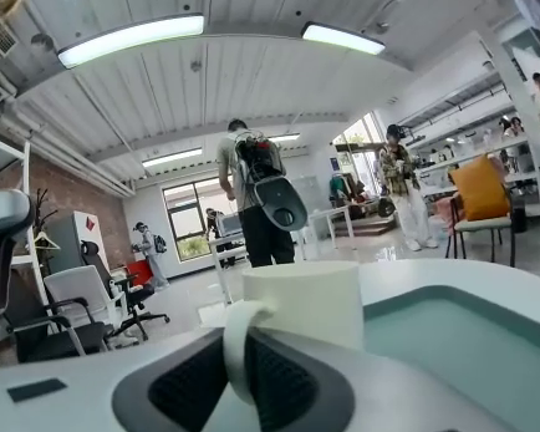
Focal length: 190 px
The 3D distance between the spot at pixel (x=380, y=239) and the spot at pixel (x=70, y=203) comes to 5.24 m.
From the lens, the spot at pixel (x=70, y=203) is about 1.95 m away.
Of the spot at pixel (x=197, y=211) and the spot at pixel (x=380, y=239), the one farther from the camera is the spot at pixel (x=197, y=211).
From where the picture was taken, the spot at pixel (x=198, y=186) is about 4.51 m away.
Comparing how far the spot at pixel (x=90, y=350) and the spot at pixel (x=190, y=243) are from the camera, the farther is the spot at pixel (x=190, y=243).
